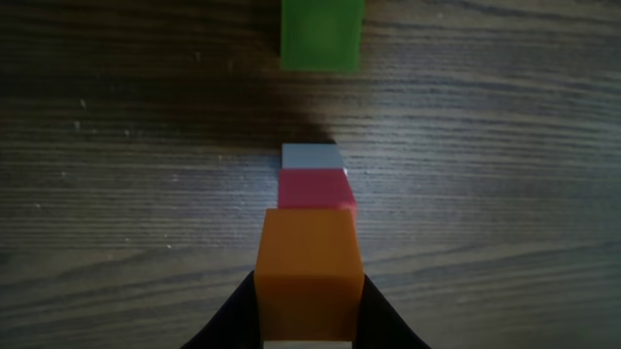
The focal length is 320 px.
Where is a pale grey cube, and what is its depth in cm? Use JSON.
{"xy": [312, 156], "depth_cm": 13.5}
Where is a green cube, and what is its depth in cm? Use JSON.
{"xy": [322, 34], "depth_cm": 10.3}
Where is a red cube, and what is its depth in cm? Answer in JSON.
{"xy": [312, 189], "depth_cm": 11.1}
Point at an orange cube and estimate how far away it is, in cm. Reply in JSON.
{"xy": [309, 267], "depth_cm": 8.1}
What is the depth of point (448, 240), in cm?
17.7
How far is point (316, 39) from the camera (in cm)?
10.3
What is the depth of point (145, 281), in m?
0.178
